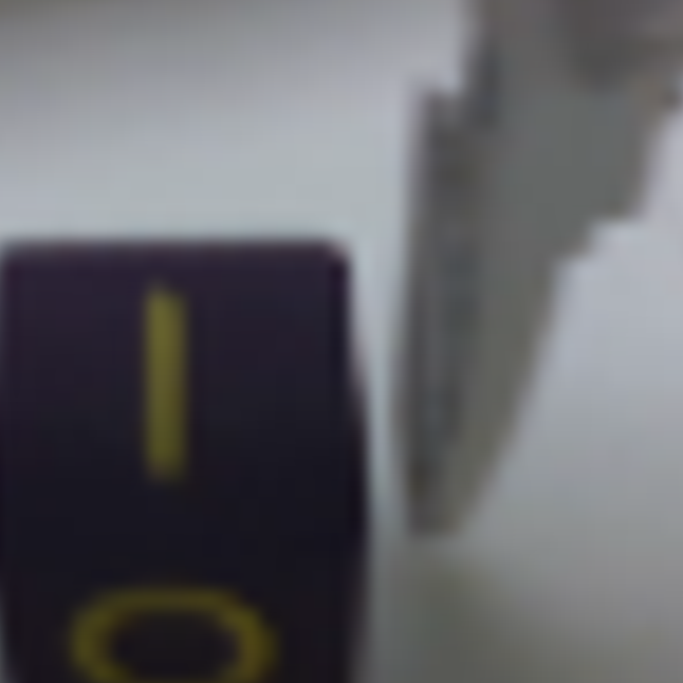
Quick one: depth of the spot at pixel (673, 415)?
About 21.2 centimeters
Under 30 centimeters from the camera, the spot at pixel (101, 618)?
Yes
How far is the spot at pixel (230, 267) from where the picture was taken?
About 17.7 centimeters
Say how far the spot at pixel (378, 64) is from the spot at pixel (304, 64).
About 0.9 centimeters
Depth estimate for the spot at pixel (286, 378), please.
About 17.1 centimeters
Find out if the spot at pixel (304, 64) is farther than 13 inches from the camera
No
